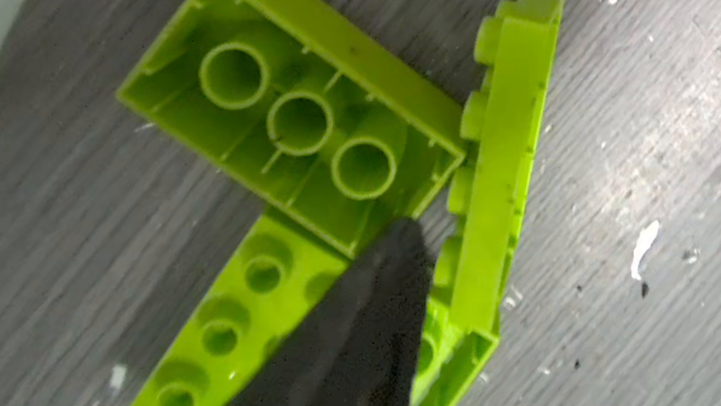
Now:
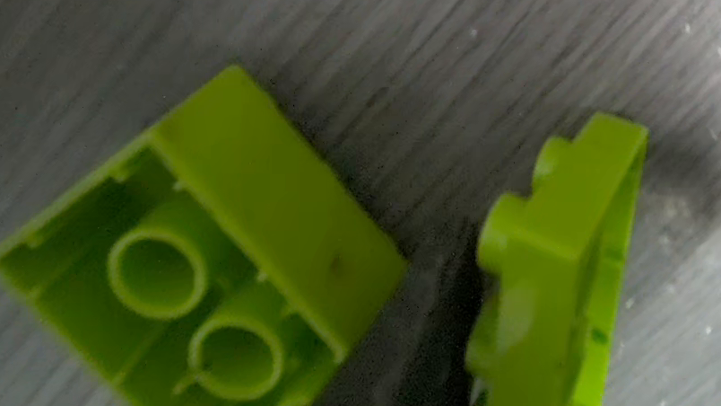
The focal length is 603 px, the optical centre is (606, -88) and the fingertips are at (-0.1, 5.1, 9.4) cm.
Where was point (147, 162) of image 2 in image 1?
out of view
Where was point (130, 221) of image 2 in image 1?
[207, 47]
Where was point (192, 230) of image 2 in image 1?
[256, 43]
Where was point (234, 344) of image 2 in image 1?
[297, 115]
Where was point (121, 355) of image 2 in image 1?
[207, 134]
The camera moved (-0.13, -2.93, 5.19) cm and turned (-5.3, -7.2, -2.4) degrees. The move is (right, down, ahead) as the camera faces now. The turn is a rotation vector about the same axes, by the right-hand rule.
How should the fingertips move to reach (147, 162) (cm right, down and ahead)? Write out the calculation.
Same point in image 1: out of view, so can't triangulate
Depth ≈ 8.1 cm
Right of the camera ≈ -6.2 cm
Down from the camera ≈ 3.2 cm
From the fingertips = (right, down, depth) − fingertips = (-6.2, 3.2, 8.1) − (-0.1, 5.1, 9.4) = (-6.1, -1.9, -1.3) cm
Between the fingers? no
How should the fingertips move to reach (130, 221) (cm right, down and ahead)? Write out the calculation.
Same point in image 1: (207, 47)
Lens distortion: small
With the camera's turn undone = (207, 47) rotated by (5.3, 7.2, 2.4) degrees = (309, -32)
Disparity in y = -32 − 221 = -253 px
Pixels from centre = -32 − (-88) = 56 px
Depth = (focal length × move down − pixels from centre × move ahead) / disparity = (603 × (-2.93) − 56 × 5.19) / (-253) = (-1766.79 − 290.64) / (-253) = -2057.43 / (-253) = 8.1 cm
Right of the camera ≈ -6.5 cm
Down from the camera ≈ 3.9 cm
From the fingertips = (right, down, depth) − fingertips = (-6.5, 3.9, 8.1) − (-0.1, 5.1, 9.4) = (-6.4, -1.2, -1.3) cm
Between the fingers? no
